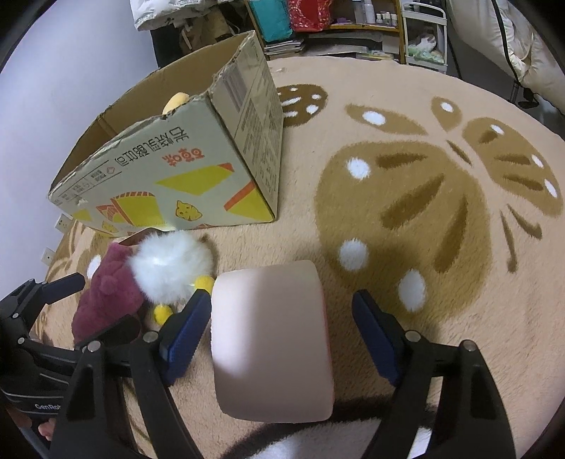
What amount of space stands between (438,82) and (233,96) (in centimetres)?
36.5

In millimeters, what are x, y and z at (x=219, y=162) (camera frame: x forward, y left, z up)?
(109, 33, 38)

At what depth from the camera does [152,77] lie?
6.40 inches

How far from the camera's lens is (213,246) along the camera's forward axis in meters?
0.171

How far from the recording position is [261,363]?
0.252 feet

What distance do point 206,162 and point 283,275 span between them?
71mm

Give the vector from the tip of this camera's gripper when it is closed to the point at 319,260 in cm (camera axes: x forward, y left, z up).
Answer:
(1.4, -2.4, 1.9)

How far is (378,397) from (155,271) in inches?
6.34

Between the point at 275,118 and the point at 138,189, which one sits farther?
the point at 275,118

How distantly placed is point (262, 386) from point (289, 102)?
0.288m

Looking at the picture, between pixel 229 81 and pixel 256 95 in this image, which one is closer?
pixel 229 81

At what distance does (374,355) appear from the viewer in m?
0.073

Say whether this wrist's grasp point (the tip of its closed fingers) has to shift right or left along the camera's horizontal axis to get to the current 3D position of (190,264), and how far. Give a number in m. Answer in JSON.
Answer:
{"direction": "left", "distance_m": 0.062}

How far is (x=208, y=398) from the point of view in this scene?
0.373 feet

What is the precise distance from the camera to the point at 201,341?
0.441 feet

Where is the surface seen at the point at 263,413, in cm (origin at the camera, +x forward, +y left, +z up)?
(6.8, 0.8, -7.5)

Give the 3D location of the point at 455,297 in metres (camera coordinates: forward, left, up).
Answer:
(0.104, -0.113, -0.041)

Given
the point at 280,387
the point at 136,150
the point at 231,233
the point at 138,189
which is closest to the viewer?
the point at 280,387

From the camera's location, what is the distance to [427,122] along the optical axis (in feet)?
0.584

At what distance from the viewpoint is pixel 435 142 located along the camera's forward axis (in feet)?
0.533

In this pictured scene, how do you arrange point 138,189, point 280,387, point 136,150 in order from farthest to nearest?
point 138,189, point 136,150, point 280,387

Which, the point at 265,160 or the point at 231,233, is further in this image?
the point at 231,233

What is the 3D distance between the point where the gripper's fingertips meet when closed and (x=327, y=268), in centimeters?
3.4

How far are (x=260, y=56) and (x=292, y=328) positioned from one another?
19.9 cm

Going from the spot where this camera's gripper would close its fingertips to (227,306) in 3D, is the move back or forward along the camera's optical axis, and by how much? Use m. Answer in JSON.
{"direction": "back", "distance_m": 0.038}

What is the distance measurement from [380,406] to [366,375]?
0.024m

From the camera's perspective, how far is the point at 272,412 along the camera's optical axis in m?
0.068
